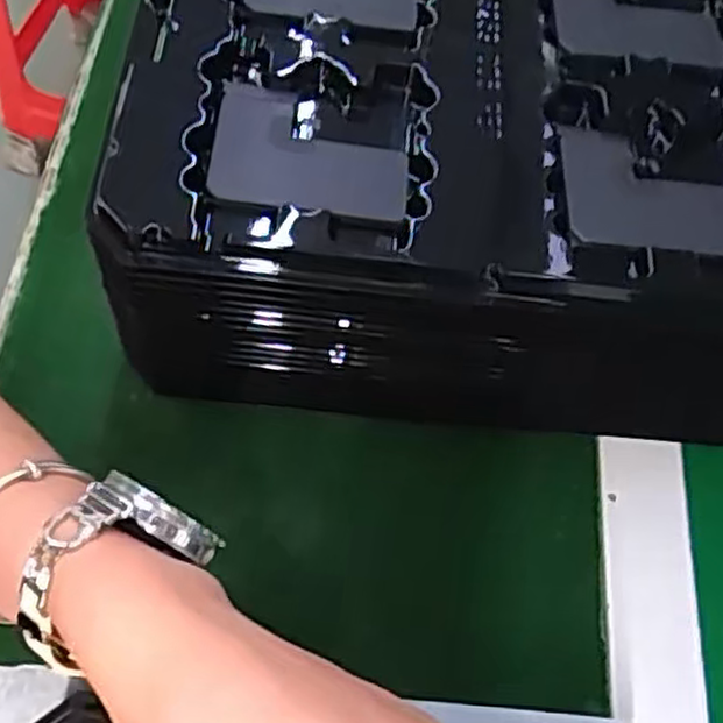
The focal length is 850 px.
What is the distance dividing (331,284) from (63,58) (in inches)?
53.98

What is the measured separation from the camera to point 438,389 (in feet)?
1.24

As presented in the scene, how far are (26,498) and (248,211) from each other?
130mm

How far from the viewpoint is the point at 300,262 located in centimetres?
30.6

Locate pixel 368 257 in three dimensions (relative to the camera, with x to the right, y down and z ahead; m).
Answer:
(0.002, -0.037, 0.305)

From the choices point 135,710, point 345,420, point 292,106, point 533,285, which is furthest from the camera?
point 345,420

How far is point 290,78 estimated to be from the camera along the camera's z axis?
34.8 centimetres

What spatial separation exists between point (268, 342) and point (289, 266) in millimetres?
52

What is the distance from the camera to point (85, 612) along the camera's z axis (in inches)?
9.55

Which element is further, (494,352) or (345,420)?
(345,420)

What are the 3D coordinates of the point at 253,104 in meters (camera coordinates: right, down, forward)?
(-0.044, -0.103, 0.340)

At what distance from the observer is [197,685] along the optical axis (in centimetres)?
22.3

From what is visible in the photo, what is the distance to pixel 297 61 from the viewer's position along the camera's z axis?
1.147 feet

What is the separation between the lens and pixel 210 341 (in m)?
0.36

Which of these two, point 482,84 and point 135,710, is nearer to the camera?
point 135,710

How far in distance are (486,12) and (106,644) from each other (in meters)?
0.29

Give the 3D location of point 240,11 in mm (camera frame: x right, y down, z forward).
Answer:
(-52, -150, 365)

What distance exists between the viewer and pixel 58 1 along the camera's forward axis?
4.581 feet

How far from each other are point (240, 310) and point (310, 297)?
0.101 feet

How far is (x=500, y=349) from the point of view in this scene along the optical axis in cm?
34.7

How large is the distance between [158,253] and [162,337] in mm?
65

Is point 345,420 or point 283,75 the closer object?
point 283,75

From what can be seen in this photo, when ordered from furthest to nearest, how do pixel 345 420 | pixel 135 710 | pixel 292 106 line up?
pixel 345 420
pixel 292 106
pixel 135 710
